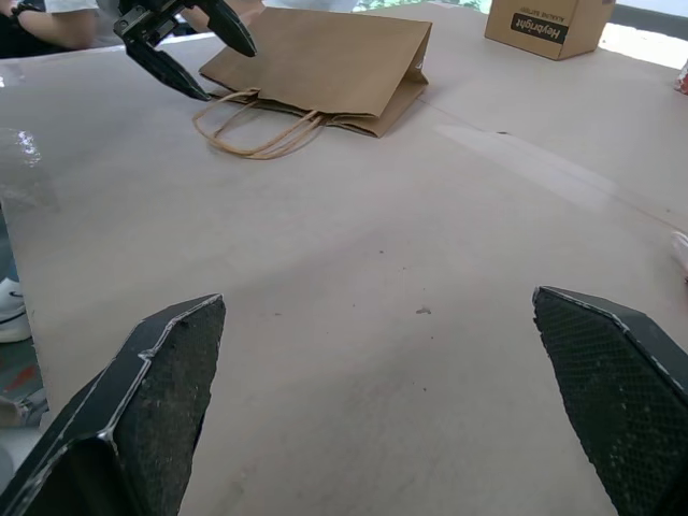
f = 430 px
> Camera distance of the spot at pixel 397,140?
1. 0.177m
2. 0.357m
2. 0.357m
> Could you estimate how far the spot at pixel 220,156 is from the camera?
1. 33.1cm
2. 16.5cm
1. 33.1cm
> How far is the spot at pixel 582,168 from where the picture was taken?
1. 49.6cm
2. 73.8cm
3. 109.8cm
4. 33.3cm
4. 33.3cm
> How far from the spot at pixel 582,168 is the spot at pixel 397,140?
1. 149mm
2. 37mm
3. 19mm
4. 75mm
1. 149mm
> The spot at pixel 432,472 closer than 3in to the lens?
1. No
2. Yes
1. No
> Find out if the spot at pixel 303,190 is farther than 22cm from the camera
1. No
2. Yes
2. Yes
